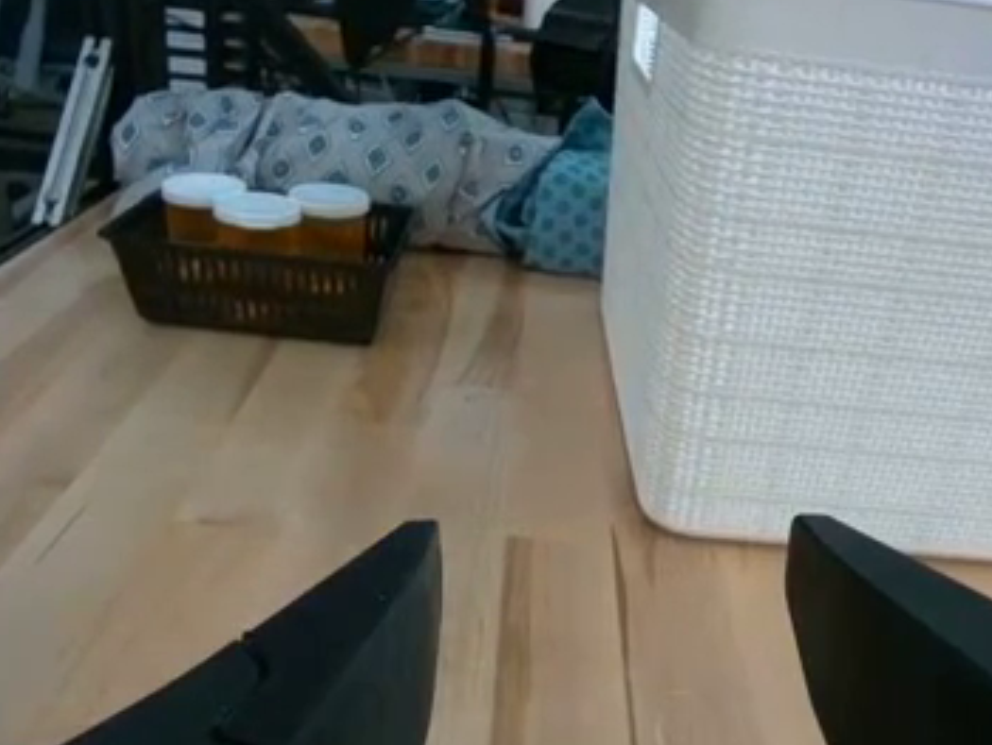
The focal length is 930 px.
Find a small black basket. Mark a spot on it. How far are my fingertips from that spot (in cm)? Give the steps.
Where the fingertips would meet: at (634, 576), depth ≈ 10.9 cm
Small black basket: at (202, 287), depth ≈ 48.4 cm
Ahead = object depth - fingertip depth = 48.4 - 10.9 = 37.5 cm
Right of the fingertips ≈ -19.0 cm
Down from the fingertips ≈ -8.8 cm
Total distance = sqrt(ahead^2 + right^2 + down^2) = sqrt(37.5^2 + (-19.0)^2 + (-8.8)^2) = 42.9 cm
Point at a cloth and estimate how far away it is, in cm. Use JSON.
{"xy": [548, 219], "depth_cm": 62.9}
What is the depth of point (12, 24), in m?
2.747
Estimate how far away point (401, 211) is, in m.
0.580
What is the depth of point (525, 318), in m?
0.579
